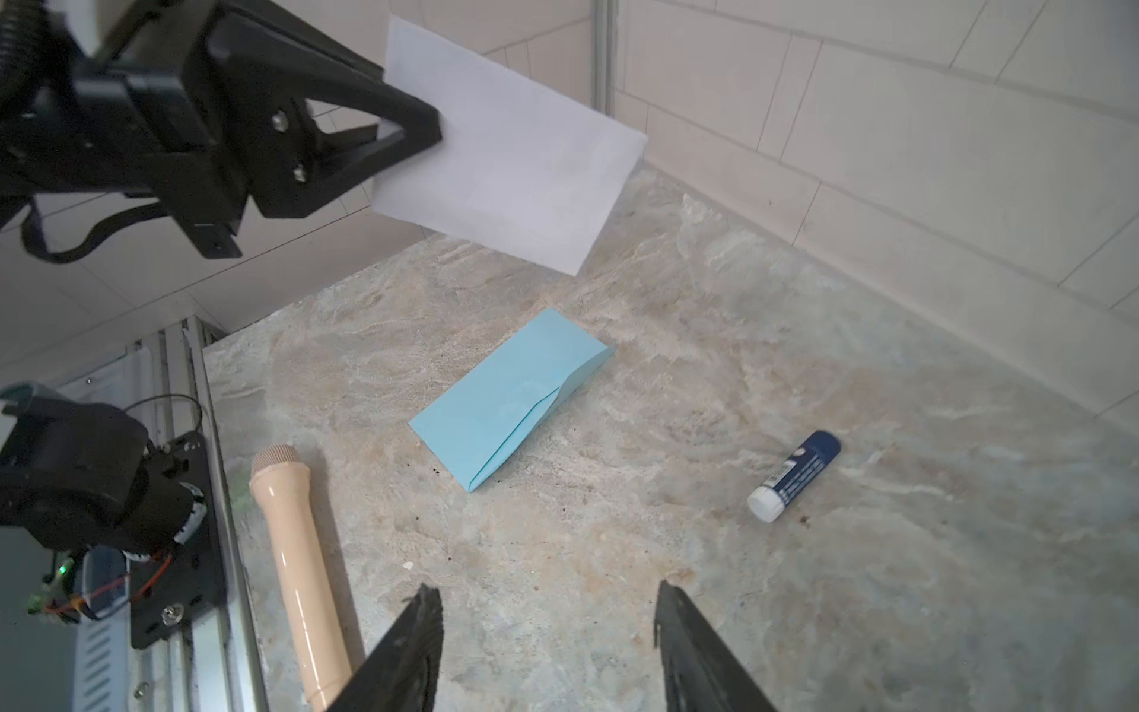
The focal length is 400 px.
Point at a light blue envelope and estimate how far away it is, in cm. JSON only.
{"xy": [476, 423], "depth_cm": 43.3}
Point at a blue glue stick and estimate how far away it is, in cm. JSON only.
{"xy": [813, 455], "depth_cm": 35.1}
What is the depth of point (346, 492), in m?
0.405
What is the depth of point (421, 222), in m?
0.223
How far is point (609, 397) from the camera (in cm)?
43.5
